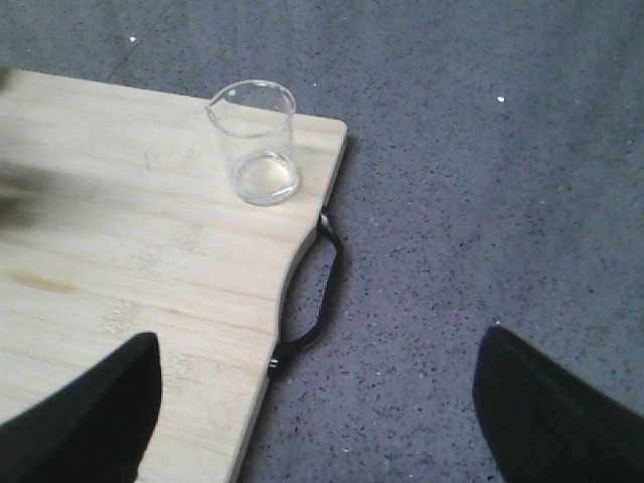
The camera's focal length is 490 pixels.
Input: Is the black handle near (333, 273) less than 4.7 in from the gripper's fingertips?
Output: Nope
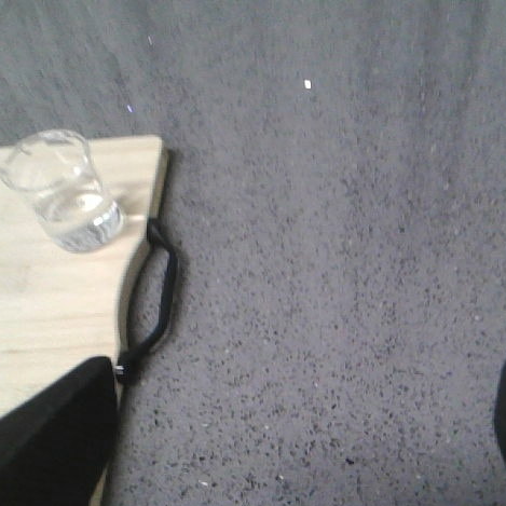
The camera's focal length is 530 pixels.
Input: Is the black loop handle near (150, 296) less than 7 in from the gripper's fingertips?
Output: Nope
